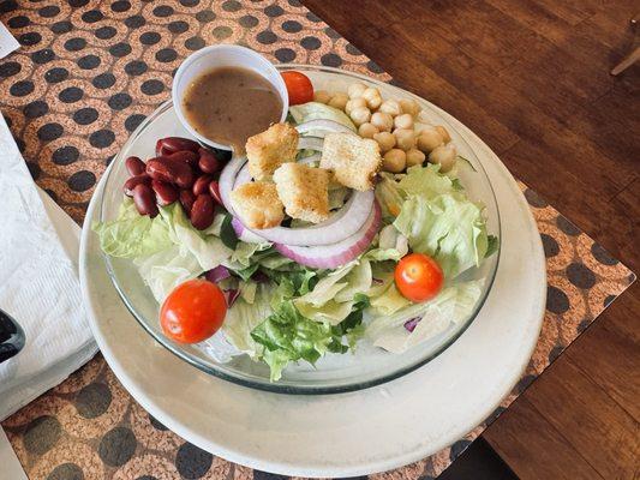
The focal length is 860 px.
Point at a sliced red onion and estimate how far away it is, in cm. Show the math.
Position in the image: (327, 227)
Edge pixels: (258, 235), (372, 208)
Size in the image = √((372 − 258)² + (235 − 208)²) = 117 px
Physical size ≈ 6.3 cm
Depth = focal length × physical size / size in the image = 860 × 6.3 / 117 = 46.3 cm
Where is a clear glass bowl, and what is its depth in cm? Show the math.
Position in the image: (330, 364)
Edge pixels: (103, 220), (485, 295)
Size in the image = √((485 − 103)² + (295 − 220)²) = 389 px
Physical size ≈ 20.8 cm
Depth = focal length × physical size / size in the image = 860 × 20.8 / 389 = 46.0 cm
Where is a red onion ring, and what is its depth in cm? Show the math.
Position in the image: (338, 249)
Edge pixels: (294, 261), (378, 228)
Size in the image = √((378 − 294)² + (261 − 228)²) = 90 px
Physical size ≈ 4.8 cm
Depth = focal length × physical size / size in the image = 860 × 4.8 / 90 = 45.9 cm
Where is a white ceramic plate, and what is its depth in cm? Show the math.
Position in the image: (354, 414)
Edge pixels: (138, 400), (534, 339)
Size in the image = √((534 − 138)² + (400 − 339)²) = 401 px
Physical size ≈ 21.5 cm
Depth = focal length × physical size / size in the image = 860 × 21.5 / 401 = 46.1 cm
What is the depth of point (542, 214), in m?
0.574
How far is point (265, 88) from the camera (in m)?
0.521
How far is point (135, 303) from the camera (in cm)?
45.5
